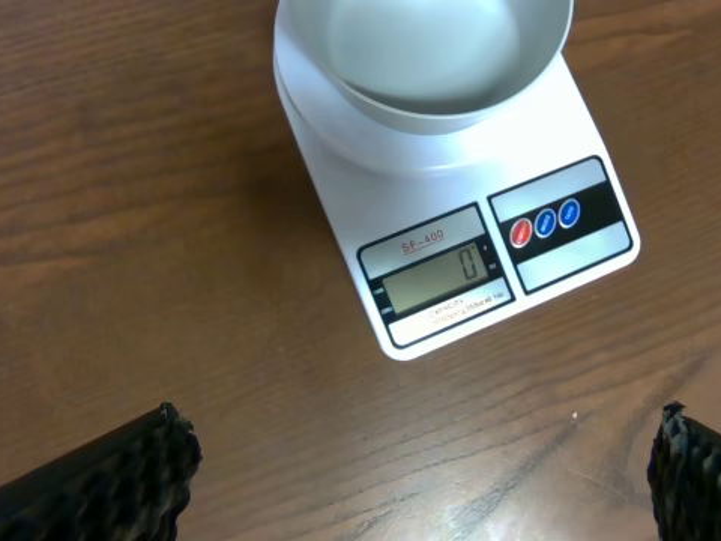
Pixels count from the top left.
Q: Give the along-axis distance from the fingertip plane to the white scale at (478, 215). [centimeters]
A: 16.9 cm forward.
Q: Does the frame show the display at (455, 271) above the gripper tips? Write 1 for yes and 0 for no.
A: 1.
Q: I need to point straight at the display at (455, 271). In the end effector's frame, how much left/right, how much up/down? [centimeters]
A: Move the gripper 1.5 cm right and 3.8 cm down.
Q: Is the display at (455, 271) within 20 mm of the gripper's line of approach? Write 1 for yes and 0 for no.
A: 0
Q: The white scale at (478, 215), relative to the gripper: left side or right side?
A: My answer: right.
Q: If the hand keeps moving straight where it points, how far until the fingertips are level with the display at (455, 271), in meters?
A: 0.154 m.
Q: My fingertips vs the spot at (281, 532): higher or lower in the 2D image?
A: In the 2D image, the fingertips appear higher than the spot at (281, 532).
